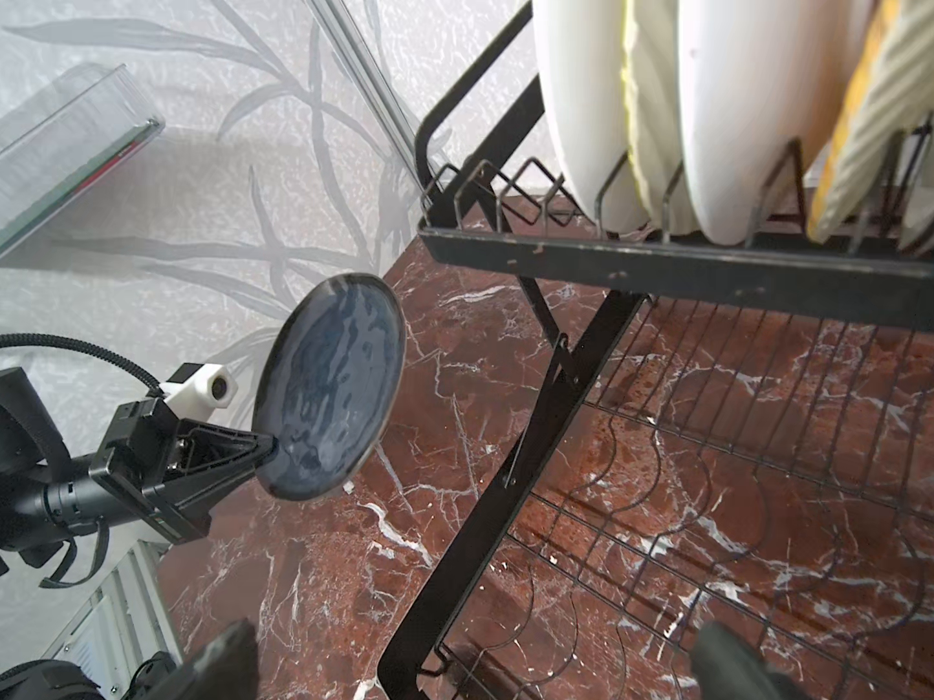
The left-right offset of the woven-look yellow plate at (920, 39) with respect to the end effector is 7.9 centimeters to the right.
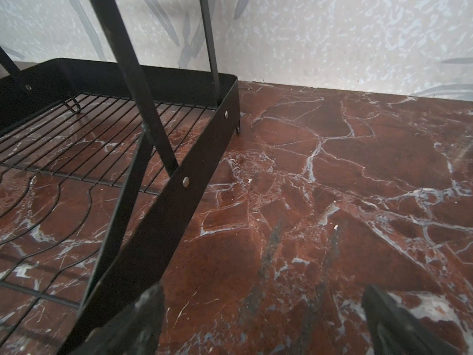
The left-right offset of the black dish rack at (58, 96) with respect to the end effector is 30.9 centimeters to the left.
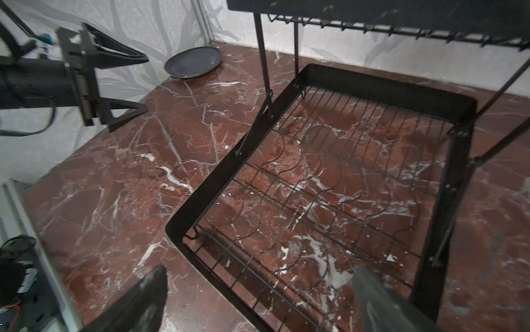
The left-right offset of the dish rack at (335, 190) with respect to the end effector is 12.8 centimeters to the right.
